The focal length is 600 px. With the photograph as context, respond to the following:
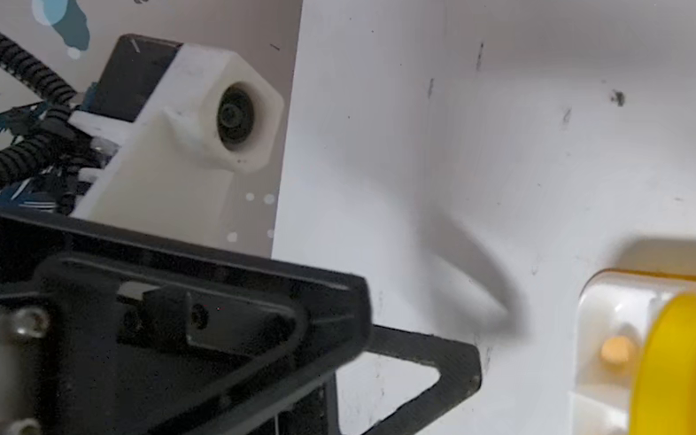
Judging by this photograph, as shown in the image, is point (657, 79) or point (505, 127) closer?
point (657, 79)

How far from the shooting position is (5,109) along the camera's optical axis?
495mm

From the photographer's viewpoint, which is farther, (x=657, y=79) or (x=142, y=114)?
(x=142, y=114)

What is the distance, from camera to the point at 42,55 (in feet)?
1.616

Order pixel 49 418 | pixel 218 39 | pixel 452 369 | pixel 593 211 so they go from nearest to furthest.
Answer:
1. pixel 49 418
2. pixel 593 211
3. pixel 452 369
4. pixel 218 39

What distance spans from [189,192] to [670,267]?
15.7 centimetres

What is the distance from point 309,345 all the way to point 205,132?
0.335 feet

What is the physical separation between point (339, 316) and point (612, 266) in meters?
0.091

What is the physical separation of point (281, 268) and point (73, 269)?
0.139ft

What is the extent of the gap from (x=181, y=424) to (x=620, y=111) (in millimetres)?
141

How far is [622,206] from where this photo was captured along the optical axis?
17.0 cm

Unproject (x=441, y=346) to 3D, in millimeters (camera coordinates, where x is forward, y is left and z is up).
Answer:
(209, -33, -42)

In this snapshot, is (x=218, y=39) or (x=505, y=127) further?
(x=218, y=39)

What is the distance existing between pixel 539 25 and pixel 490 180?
0.058 m

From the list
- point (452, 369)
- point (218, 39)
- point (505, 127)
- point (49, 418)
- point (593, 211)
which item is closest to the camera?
point (49, 418)

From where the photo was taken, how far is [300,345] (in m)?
0.133

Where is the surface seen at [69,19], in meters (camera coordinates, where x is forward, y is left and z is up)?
(0.491, 0.175, 0.122)

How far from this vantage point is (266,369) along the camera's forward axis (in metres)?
0.133

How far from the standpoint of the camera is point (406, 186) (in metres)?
0.300

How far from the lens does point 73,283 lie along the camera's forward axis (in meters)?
0.150

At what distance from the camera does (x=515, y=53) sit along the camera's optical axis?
0.740 ft

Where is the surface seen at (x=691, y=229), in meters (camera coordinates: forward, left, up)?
(0.145, -0.092, -0.002)

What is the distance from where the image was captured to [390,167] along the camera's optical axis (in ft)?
1.046
